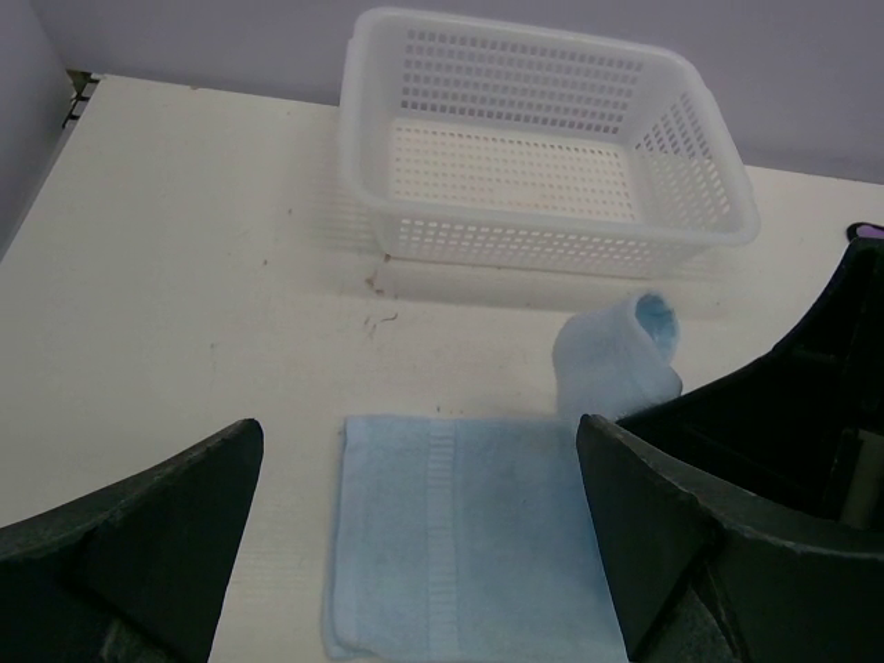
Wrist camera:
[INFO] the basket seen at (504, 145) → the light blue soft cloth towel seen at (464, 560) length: 43.0 cm
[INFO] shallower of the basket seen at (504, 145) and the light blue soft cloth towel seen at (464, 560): the light blue soft cloth towel
